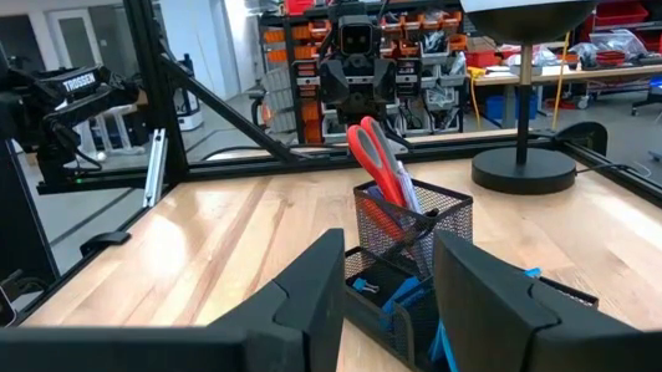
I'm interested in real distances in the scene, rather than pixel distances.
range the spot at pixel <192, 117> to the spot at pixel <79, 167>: 4.72 meters
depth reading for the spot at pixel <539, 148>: 0.73 meters
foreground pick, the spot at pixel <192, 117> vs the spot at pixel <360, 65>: the spot at pixel <360, 65>
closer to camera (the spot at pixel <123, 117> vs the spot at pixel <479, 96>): the spot at pixel <479, 96>
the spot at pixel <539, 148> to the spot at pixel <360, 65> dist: 0.40 meters
